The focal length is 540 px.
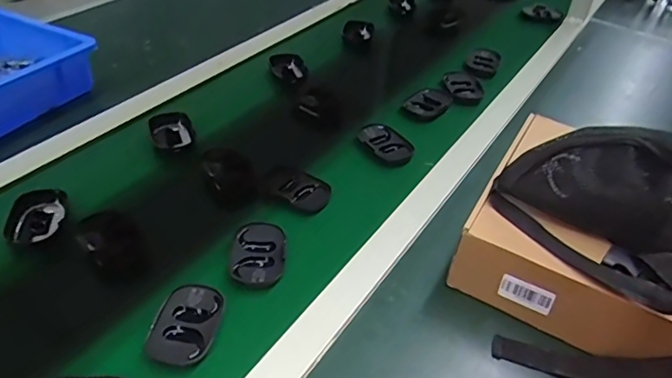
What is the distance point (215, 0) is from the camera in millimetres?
1217

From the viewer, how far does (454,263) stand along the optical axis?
0.56 m

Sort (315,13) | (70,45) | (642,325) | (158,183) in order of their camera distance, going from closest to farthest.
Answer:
(642,325)
(158,183)
(70,45)
(315,13)

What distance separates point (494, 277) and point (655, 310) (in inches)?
5.52

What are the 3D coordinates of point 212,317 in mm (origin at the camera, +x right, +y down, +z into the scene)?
(-118, 123, 516)

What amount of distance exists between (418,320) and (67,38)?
658 mm

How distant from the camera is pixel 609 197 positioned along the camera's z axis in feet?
1.69

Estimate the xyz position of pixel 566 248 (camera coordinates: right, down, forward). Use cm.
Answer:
(22.3, 5.7, 52.0)

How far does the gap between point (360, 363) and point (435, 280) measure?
0.434 feet

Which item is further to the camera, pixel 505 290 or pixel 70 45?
pixel 70 45

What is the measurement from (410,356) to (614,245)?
224mm

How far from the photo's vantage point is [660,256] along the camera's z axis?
47.9cm

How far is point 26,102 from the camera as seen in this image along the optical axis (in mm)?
744

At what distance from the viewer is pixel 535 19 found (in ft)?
3.82

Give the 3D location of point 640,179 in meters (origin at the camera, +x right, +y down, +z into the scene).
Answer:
(0.285, -0.009, 0.504)

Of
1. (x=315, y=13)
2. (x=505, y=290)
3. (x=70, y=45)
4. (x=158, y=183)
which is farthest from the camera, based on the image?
(x=315, y=13)

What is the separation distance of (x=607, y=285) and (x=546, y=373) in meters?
0.10

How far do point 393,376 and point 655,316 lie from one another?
9.17 inches

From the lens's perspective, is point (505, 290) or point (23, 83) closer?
point (505, 290)

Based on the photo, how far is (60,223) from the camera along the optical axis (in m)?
0.59

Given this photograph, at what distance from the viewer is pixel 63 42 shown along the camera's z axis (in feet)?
2.66

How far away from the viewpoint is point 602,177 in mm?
514
